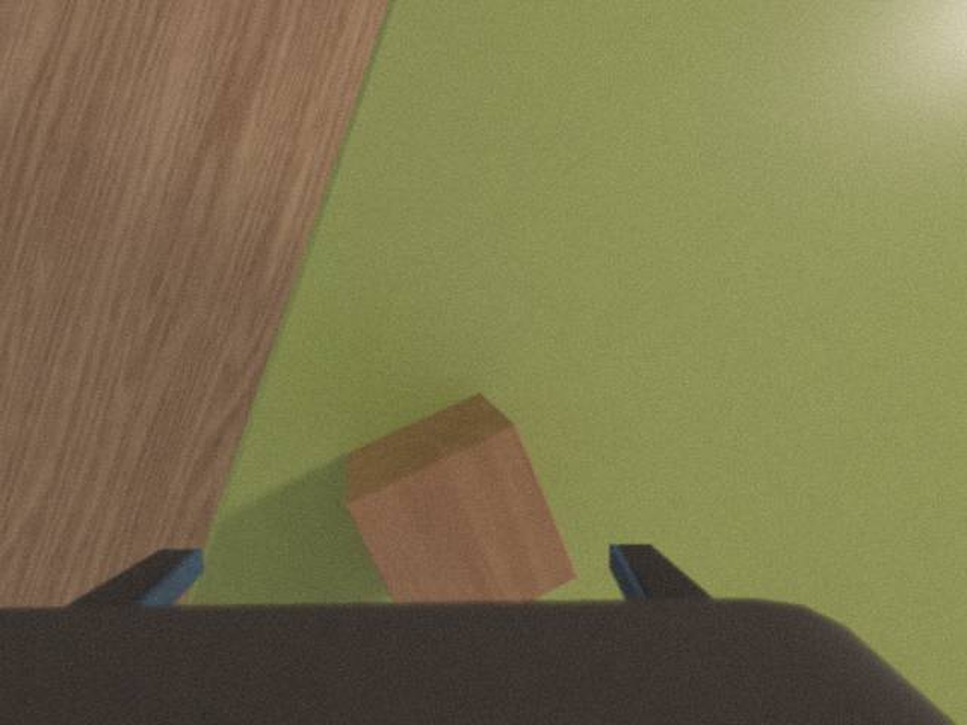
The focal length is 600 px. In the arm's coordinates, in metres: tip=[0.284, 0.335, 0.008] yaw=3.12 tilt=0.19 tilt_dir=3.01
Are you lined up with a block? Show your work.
Block: pixel (457, 511)
Spot straight below the gripper: (397, 502)
Gap right in the image ~ 0.015 m
Gap up in the image ~ -0.004 m
Image right, in the arm's axes = (cos(yaw), sin(yaw)) = (cos(3.12), sin(3.12)) = (-1.000, 0.022)
Image up, in the arm's axes = (-sin(yaw), cos(yaw)) = (-0.022, -1.000)
Move = gap right * image right + gap up * image up = 0.015 * (-1.000, 0.022) + (-0.004) * (-0.022, -1.000) = (-0.015, 0.004) m
New position = tip + move = (0.284, 0.335) + (-0.015, 0.004) = (0.269, 0.339) m
Length of the move = sqrt((-0.015)**2 + 0.004**2) = 0.016 m
Lined up (within 0.02 m)? 0.016 < 0.02, so yes
